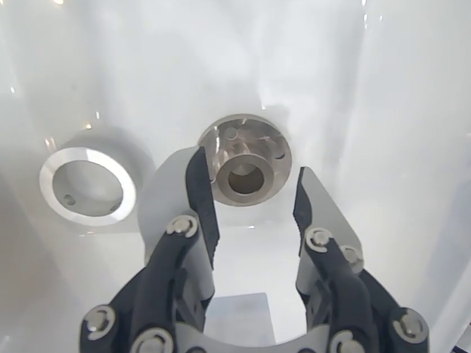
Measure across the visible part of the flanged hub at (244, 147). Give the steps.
Physical size ≈ 4.9 cm
Endpoints: (234, 115), (261, 202)
Size in the image = √((261 − 234)² + (202 − 115)²) = 91 px
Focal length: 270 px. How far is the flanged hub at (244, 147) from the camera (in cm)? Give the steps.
Depth = focal length × physical size ÷ size in the image = 270 × 4.9 ÷ 91 = 14.5 cm
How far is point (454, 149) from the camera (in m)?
0.173
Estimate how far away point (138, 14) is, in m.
0.123
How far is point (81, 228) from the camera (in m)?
0.170
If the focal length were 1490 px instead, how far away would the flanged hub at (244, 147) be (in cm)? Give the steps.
Depth = focal length × physical size ÷ size in the image = 1490 × 4.9 ÷ 91 = 80.2 cm
